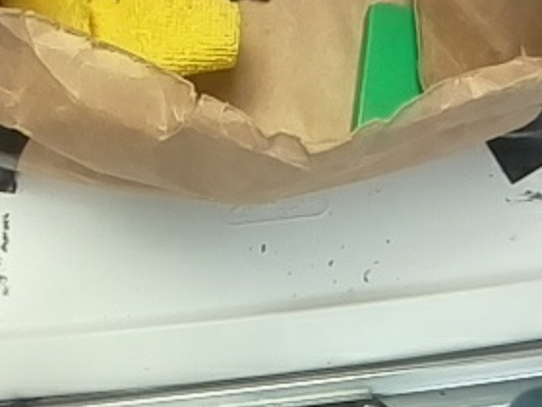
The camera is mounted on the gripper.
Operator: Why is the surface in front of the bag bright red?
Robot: It isn't red, it's white.
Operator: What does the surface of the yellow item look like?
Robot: It has a bumpy, ribbed, fabric-like texture.
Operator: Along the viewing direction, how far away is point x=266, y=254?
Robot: Close to 28.5 centimetres.
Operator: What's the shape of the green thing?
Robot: Flat strip, narrower at the top
